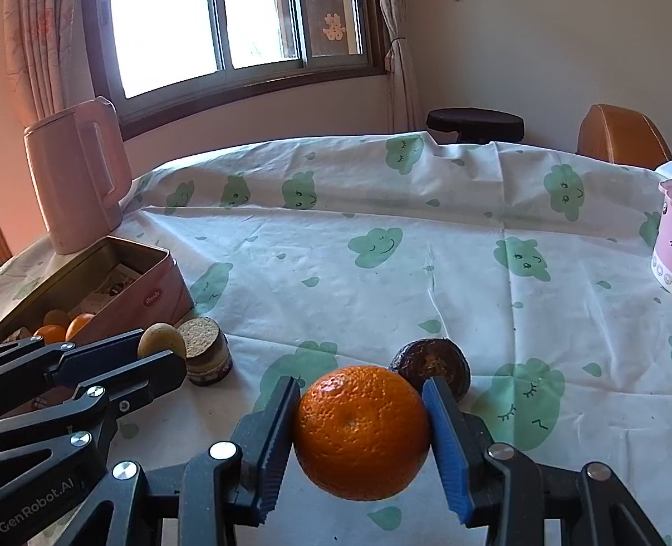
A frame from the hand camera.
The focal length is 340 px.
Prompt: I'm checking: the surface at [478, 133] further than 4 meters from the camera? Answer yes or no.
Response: no

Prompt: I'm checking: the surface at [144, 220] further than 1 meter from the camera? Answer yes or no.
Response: no

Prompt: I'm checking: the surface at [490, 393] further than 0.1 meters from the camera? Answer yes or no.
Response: yes

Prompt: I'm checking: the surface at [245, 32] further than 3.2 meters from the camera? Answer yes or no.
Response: no

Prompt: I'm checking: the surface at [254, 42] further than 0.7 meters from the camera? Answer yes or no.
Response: yes

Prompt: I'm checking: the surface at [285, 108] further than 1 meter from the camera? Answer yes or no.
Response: yes

